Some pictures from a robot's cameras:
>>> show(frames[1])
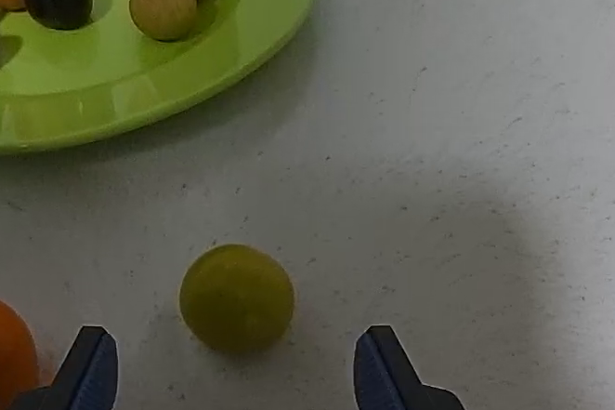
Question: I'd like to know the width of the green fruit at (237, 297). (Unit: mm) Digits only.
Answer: 30

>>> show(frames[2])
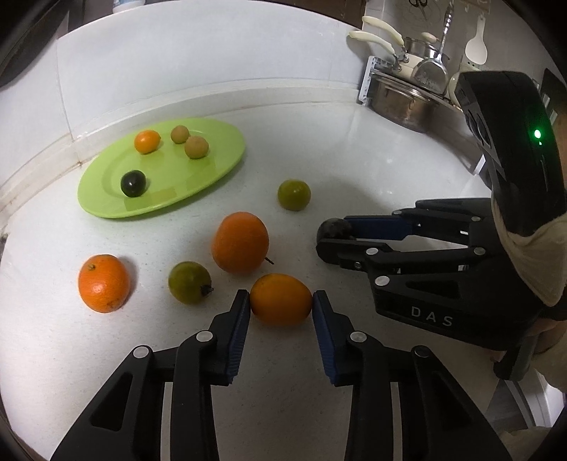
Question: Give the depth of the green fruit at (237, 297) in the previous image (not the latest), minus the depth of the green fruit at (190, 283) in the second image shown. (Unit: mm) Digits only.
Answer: 20

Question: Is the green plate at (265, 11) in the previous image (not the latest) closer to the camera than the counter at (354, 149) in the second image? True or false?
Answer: True

